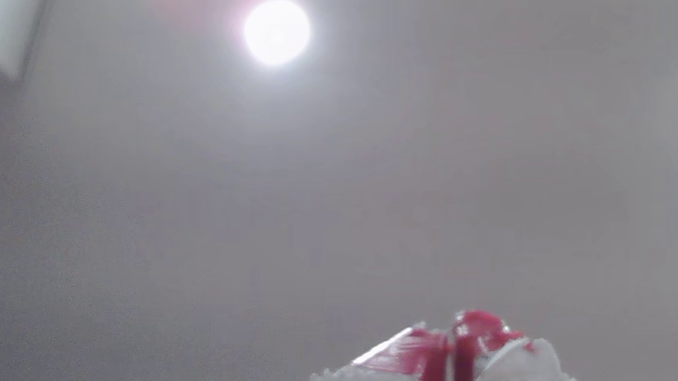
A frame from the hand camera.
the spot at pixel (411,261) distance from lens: 88.3 centimeters.
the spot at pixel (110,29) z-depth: 89.6 centimeters.
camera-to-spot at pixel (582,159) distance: 91.7 centimeters.
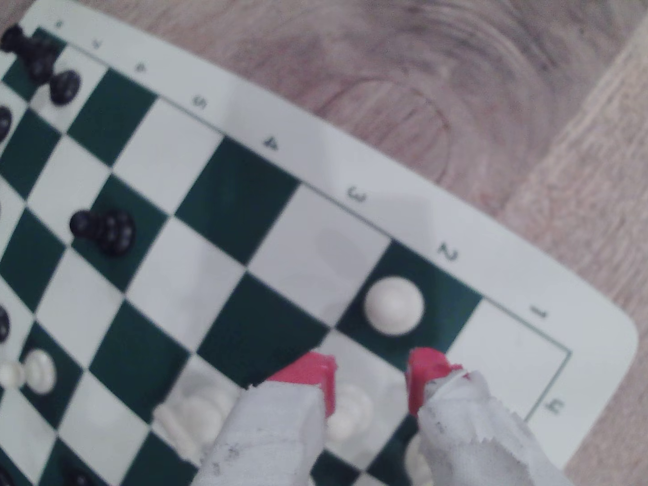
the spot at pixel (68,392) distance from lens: 20.4 centimeters.
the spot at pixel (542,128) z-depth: 18.4 centimeters.
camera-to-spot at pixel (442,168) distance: 18.9 centimeters.
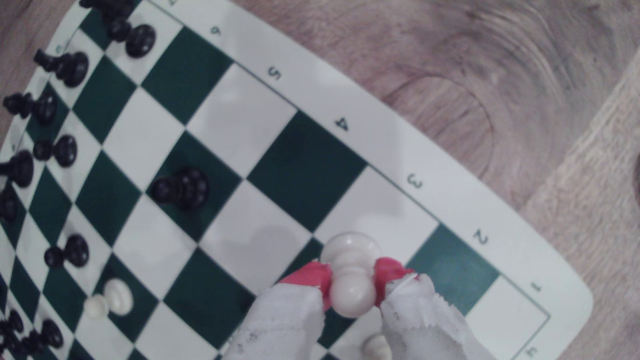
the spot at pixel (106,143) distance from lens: 17.8 centimeters.
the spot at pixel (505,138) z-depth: 16.1 centimeters.
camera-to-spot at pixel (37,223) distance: 18.5 centimeters.
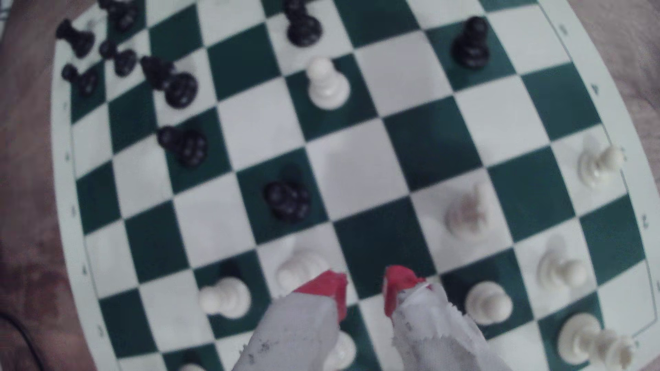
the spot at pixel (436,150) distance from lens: 18.8 centimeters.
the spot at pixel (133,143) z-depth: 20.9 centimeters.
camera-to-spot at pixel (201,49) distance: 21.1 centimeters.
